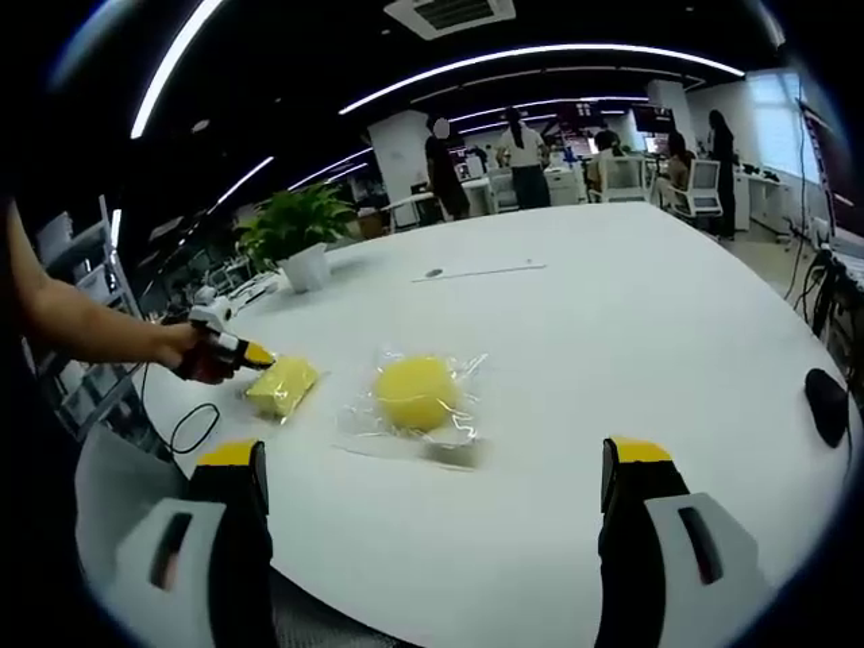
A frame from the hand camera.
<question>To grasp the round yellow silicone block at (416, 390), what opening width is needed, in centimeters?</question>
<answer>Around 7.9 cm, I'd say.</answer>
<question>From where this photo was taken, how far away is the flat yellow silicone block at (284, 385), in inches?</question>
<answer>Its depth is about 13.5 in.</answer>
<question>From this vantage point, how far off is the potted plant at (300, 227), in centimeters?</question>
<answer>The potted plant at (300, 227) sits about 73.5 cm away.</answer>
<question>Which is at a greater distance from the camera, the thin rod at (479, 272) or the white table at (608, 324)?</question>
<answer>That's the thin rod.</answer>
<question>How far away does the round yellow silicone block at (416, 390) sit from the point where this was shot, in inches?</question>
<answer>The depth is 10.0 in.</answer>
